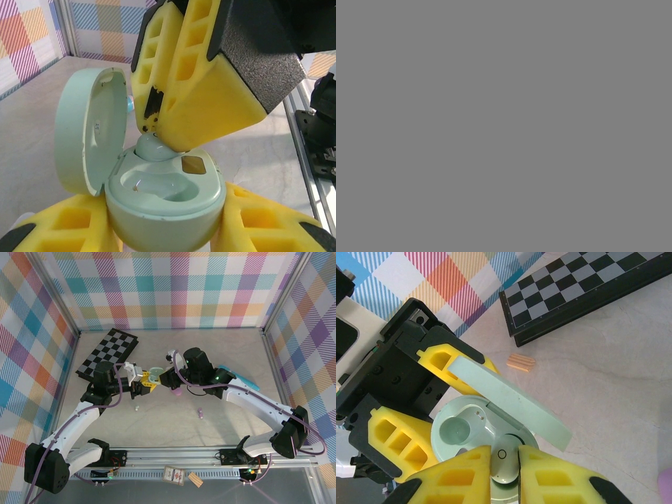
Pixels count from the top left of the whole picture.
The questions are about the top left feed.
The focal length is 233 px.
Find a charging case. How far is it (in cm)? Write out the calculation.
Pixel: (165, 204)
Edges: (60, 98), (208, 240)
Span in pixels = √((208 - 60)² + (240 - 98)²) = 205 px
True span ≈ 6.6 cm
Distance from the camera = focal length × true span / span in pixels = 233 × 6.6 / 205 = 7.5 cm
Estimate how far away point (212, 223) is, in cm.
7.4
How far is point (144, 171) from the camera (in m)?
0.085
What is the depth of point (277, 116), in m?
0.554
